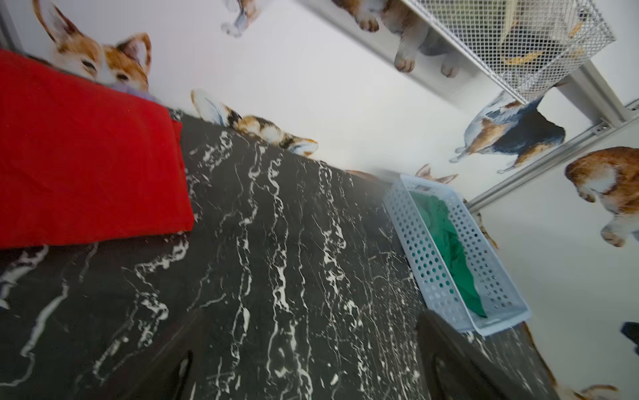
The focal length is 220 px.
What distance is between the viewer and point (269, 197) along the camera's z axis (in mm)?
426

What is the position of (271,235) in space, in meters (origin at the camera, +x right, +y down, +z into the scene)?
(-0.072, 0.064, 0.386)

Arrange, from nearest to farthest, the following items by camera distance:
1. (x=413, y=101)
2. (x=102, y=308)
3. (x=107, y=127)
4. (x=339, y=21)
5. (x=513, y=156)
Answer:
1. (x=102, y=308)
2. (x=107, y=127)
3. (x=339, y=21)
4. (x=413, y=101)
5. (x=513, y=156)

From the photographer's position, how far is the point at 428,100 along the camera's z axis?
0.484 m

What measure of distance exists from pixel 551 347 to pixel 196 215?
2.997 ft

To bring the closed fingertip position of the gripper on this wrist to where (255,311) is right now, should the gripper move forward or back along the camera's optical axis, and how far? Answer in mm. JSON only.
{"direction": "forward", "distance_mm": 215}

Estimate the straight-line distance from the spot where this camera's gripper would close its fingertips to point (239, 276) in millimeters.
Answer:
260

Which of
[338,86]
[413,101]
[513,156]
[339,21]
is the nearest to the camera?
[339,21]

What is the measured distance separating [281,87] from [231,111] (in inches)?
4.57

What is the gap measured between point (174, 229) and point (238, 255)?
0.093 metres

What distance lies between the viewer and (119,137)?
0.283 meters

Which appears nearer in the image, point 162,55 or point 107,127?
point 107,127

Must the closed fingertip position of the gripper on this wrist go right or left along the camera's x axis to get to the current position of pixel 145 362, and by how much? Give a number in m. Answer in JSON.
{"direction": "left", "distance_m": 0.049}

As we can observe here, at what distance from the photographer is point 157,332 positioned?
0.824 ft

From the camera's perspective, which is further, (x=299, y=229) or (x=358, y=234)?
(x=358, y=234)

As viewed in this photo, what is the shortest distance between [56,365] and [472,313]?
2.314 feet

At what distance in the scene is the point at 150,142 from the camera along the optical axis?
30.6 cm

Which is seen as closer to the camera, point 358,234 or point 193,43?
point 193,43

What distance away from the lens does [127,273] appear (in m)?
0.266

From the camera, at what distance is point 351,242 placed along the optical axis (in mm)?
468

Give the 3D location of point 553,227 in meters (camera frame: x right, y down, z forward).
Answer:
(0.687, 0.087, 0.635)

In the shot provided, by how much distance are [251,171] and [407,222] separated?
0.372m

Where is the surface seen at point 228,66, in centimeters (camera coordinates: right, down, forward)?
(-14.9, -21.2, 39.3)

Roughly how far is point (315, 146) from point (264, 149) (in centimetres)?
12.8

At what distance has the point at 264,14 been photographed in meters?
0.342

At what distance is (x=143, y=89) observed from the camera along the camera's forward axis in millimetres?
409

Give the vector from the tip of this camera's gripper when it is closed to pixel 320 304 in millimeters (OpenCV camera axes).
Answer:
(13, 114, 266)
